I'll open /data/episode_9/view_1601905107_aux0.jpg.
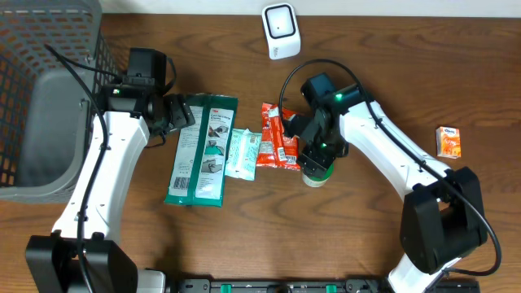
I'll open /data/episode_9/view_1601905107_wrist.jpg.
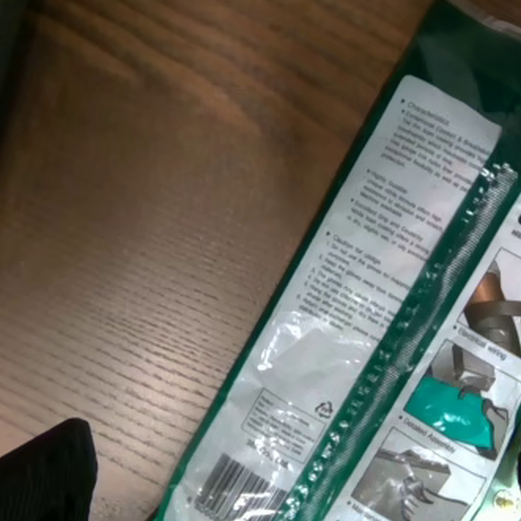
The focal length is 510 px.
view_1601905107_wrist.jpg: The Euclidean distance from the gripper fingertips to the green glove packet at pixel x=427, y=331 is 0.147 m.
